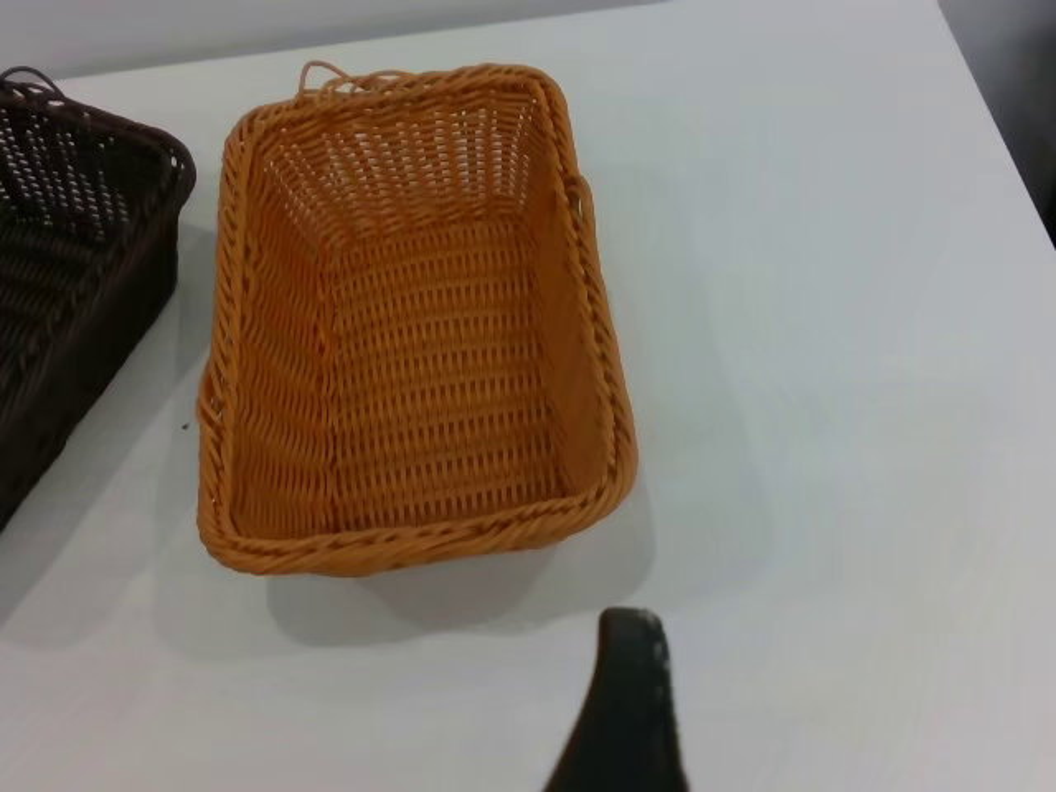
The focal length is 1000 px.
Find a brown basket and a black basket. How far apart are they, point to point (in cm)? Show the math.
Brown basket: at (414, 330), depth ≈ 59.2 cm
Black basket: at (68, 266), depth ≈ 64.6 cm
Gap in the image plane ≈ 23.0 cm
Depth gap = 64.6 - 59.2 = 5.4 cm
Distance = sqrt(gap in the image plane^2 + depth gap^2) = sqrt(23.0^2 + 5.4^2) = 23.6 cm
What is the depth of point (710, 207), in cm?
62.9
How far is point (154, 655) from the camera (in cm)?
50.4
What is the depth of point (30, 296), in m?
0.636
